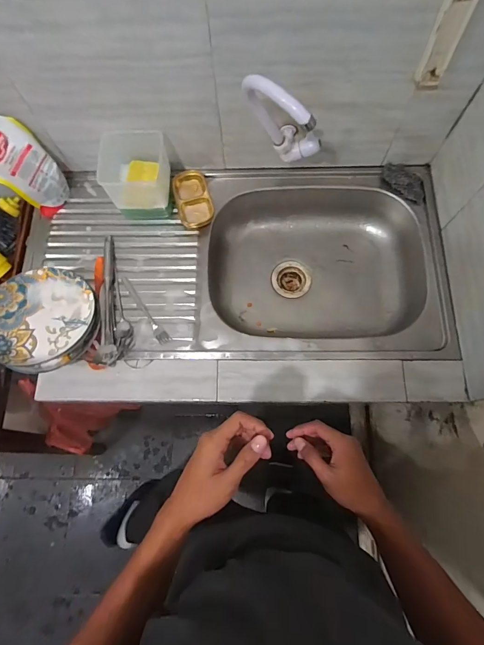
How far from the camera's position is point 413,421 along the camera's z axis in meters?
1.022

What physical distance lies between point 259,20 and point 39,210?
66.3cm

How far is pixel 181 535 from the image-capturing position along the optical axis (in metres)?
0.421

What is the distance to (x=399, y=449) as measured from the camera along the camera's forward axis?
109.6cm

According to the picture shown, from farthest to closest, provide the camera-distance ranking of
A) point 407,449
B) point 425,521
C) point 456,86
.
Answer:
point 407,449 > point 425,521 > point 456,86

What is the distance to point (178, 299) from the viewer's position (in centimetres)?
84.4

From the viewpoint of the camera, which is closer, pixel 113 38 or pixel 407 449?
pixel 113 38

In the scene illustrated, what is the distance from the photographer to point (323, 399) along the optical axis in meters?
0.749

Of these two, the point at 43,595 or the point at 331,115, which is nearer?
the point at 331,115

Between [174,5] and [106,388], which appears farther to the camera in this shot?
[106,388]

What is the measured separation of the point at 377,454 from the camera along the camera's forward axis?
1.269 meters

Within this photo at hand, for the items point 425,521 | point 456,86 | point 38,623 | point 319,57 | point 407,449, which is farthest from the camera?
point 38,623

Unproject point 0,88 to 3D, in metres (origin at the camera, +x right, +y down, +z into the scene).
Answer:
(-0.476, -0.461, 0.711)

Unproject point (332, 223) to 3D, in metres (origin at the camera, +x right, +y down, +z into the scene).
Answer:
(0.246, -0.269, 0.985)

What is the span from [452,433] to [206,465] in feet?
2.157

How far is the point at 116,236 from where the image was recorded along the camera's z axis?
887 millimetres

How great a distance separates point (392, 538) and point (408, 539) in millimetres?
20

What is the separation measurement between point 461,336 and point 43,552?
159.6 cm

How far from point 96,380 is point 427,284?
775 millimetres

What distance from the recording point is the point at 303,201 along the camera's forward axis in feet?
3.188

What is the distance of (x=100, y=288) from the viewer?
2.736 feet

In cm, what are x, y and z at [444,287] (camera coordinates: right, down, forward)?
(45.0, -7.9, 80.6)

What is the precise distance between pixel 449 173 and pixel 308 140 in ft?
1.112
